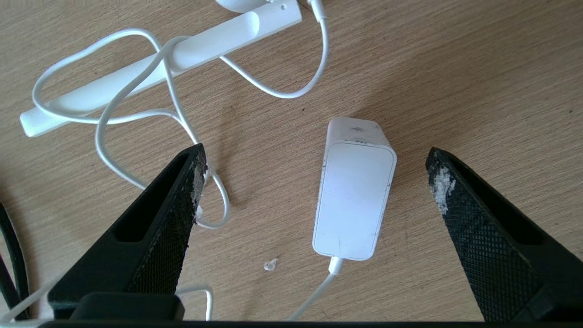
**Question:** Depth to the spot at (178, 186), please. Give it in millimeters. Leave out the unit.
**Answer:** 87

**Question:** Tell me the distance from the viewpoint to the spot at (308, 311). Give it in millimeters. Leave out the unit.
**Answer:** 174

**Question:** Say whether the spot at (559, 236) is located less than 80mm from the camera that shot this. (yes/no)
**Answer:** no

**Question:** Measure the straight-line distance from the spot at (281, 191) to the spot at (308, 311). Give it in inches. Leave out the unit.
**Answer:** 2.9

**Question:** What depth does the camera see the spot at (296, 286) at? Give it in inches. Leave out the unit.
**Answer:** 6.8

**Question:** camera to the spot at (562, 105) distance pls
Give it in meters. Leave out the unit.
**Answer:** 0.155

